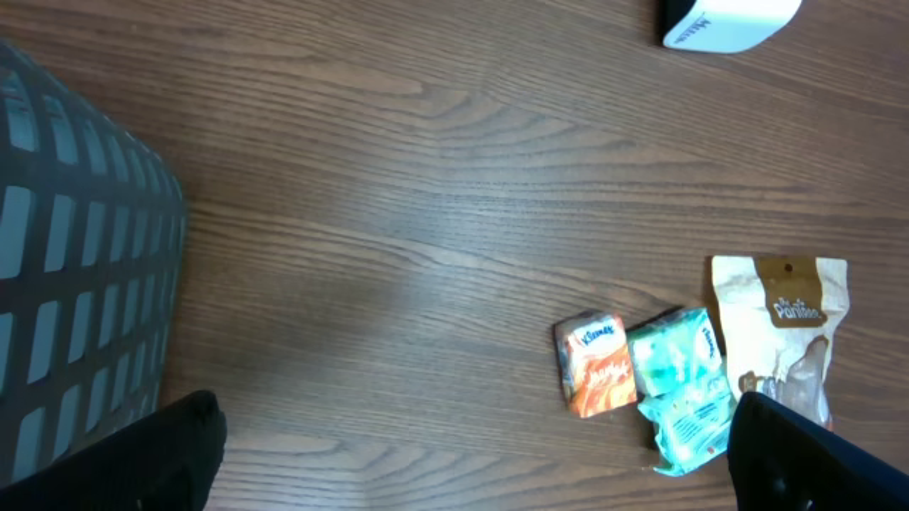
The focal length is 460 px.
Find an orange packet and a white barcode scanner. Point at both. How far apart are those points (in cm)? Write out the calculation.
Orange packet: pixel (591, 342), depth ≈ 36.1 cm
White barcode scanner: pixel (715, 26), depth ≈ 36.6 cm
Offset across the image ≈ 27.2 cm
Depth offset = 36.6 - 36.1 = 0.5 cm
Straight-line distance = sqrt(offset across the image^2 + depth offset^2) = sqrt(27.2^2 + 0.5^2) = 27.2 cm
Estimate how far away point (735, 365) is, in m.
0.39
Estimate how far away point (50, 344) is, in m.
0.15
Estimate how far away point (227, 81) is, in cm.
33.0
